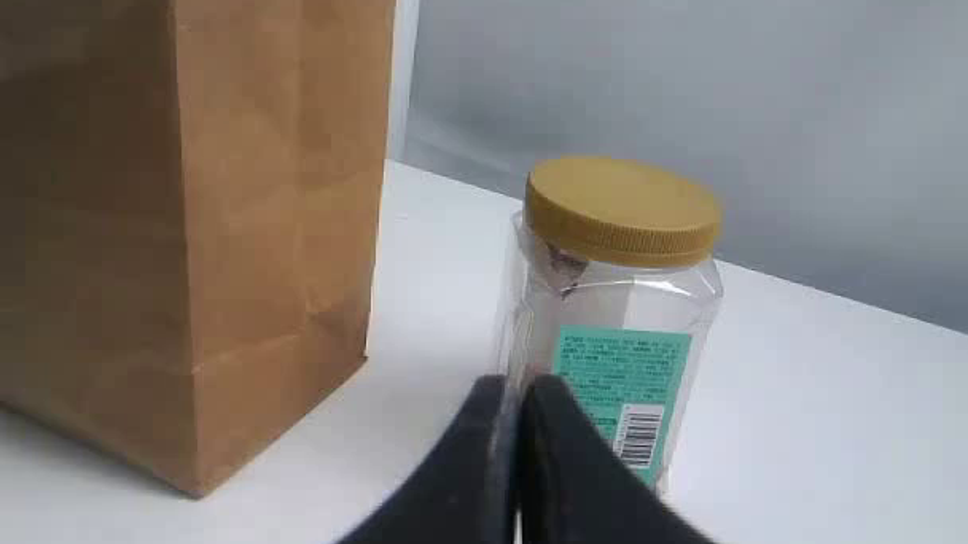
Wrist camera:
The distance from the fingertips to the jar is 23.0 cm.
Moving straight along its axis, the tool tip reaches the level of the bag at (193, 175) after 19.7 cm.
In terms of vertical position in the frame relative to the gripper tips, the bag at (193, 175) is further up.
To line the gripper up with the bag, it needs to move 12.1 cm to the left.
